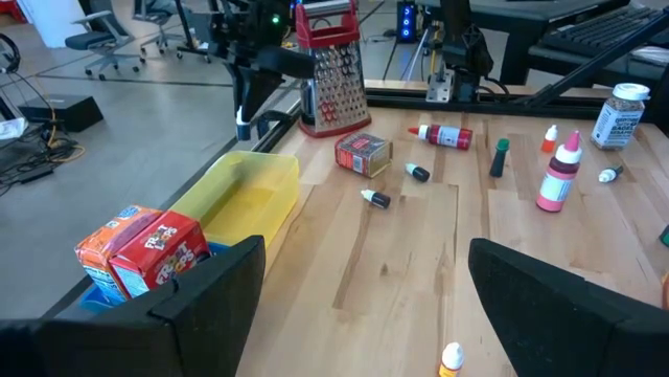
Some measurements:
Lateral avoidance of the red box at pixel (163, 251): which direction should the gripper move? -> Right
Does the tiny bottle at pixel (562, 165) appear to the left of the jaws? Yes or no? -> No
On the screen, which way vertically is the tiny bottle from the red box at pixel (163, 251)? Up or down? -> Up
